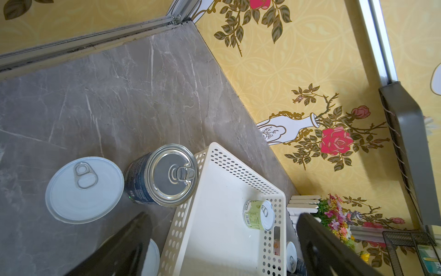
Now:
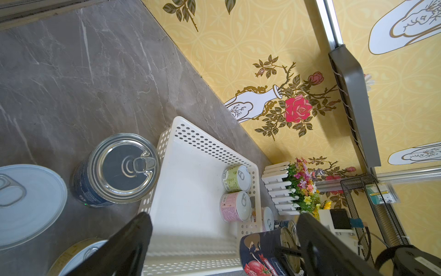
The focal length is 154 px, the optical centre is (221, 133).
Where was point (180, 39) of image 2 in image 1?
[224, 62]
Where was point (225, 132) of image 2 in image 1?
[254, 152]
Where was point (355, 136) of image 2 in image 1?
[406, 182]
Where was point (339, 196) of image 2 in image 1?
[380, 250]
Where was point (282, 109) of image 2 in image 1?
[318, 138]
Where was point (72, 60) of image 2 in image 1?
[140, 76]
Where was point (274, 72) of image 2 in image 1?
[313, 101]
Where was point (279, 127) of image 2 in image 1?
[312, 157]
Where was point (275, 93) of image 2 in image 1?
[312, 121]
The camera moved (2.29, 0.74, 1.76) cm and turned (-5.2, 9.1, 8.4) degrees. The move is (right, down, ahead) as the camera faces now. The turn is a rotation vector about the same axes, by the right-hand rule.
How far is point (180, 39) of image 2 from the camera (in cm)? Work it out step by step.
In image 1: (224, 62)
Lens distortion: small, but non-square pixels can throw off triangulation
Depth by eye: about 52.4 cm
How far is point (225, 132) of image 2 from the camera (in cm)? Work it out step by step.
In image 1: (254, 152)
Lens distortion: small
Corrected for the turn = (254, 152) rotated by (5.2, -9.1, -8.4) degrees = (230, 135)
Shift in x = 230 - 225 = 5 px, too small to triangulate
Depth by eye: about 59.3 cm
